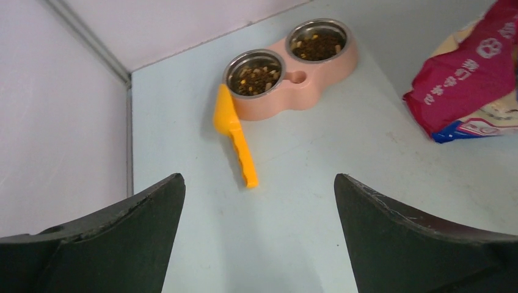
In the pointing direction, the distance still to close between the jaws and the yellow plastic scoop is 11 inches.
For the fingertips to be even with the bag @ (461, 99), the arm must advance 8 inches.
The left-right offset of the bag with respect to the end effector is 11 inches to the right.
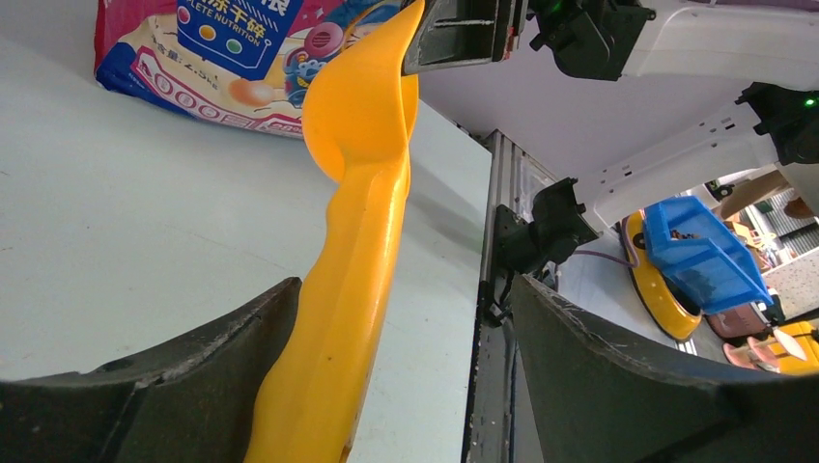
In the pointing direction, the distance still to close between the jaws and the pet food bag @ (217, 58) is 9 inches.
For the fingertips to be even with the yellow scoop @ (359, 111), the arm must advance 2 inches.
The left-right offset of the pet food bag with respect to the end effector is 6 inches to the left.
